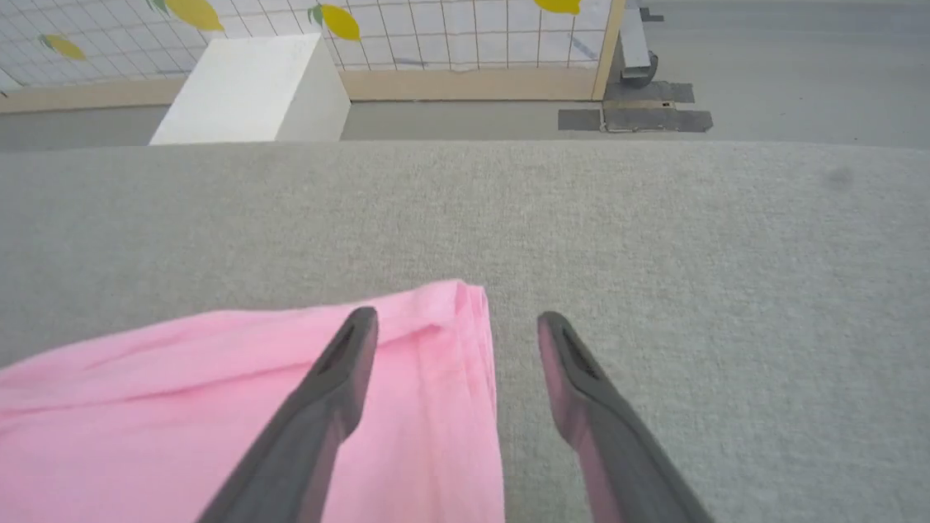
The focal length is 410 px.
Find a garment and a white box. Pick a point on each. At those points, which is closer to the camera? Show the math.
Garment: at (120, 425), depth ≈ 17.0 cm
White box: at (252, 91), depth ≈ 62.7 cm
Depths: 17.0 < 62.7
Answer: garment
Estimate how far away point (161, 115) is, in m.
0.858
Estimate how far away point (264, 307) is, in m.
0.199
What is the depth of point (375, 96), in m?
0.766
